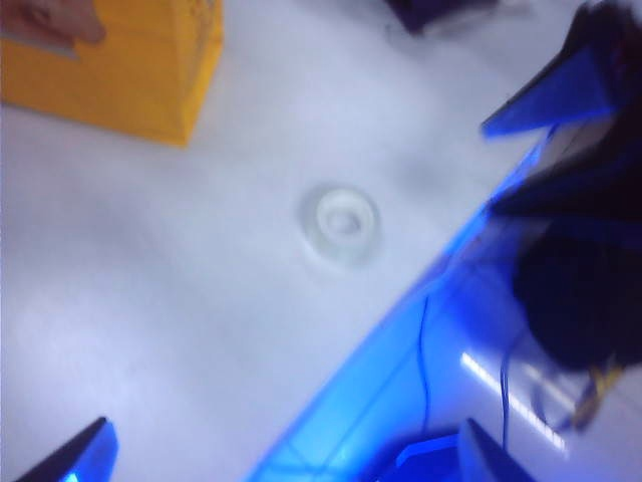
the spot at pixel (271, 182) camera depth:
305 mm
the spot at pixel (154, 181) to the spot at pixel (151, 293) straight line:
75 mm
closest to lens, the spot at pixel (116, 328) or the spot at pixel (154, 181):
the spot at pixel (116, 328)
the spot at pixel (278, 311) z distance from camera:
270 mm
foreground pick, the spot at pixel (417, 112) vs the spot at pixel (151, 293):
the spot at pixel (151, 293)
